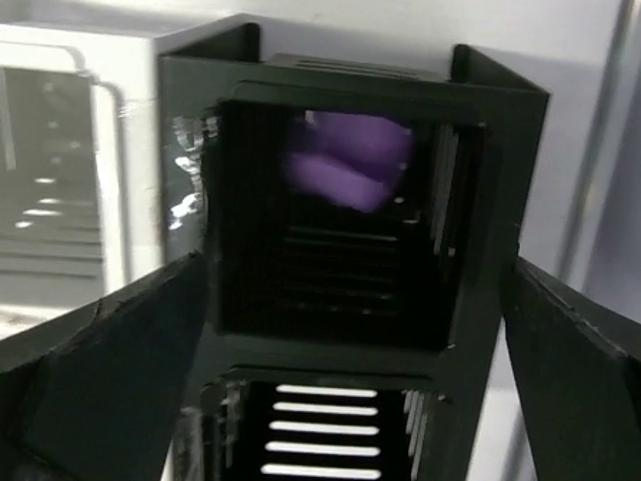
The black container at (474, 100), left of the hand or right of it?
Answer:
right
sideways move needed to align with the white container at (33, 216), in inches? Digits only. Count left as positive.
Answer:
5.3
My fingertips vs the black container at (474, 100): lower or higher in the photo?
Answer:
lower
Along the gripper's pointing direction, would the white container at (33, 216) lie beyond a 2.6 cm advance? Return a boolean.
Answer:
true
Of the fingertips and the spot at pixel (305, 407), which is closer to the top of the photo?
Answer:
the fingertips
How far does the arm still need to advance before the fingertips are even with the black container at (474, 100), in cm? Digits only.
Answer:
3.7
